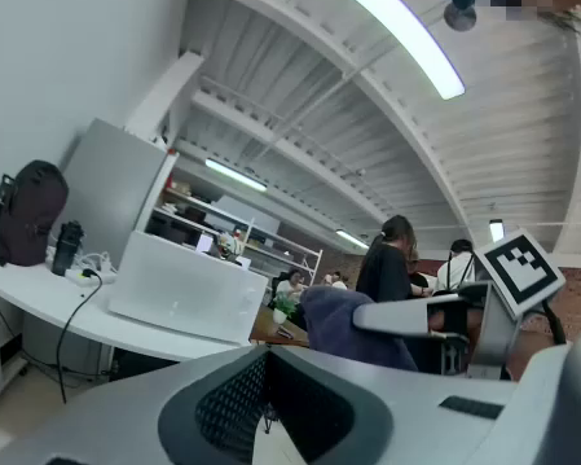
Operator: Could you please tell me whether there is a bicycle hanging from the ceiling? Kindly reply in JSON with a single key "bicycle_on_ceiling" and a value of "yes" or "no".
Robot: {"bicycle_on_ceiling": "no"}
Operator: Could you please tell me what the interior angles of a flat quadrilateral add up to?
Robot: 360 degrees
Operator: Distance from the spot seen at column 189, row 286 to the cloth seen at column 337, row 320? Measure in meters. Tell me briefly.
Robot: About 0.49 meters, straight-line.
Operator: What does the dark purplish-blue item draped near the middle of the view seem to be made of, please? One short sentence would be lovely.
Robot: It seems to be made of soft fabric.
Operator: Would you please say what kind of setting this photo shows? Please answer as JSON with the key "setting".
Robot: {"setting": "indoor shared workspace"}
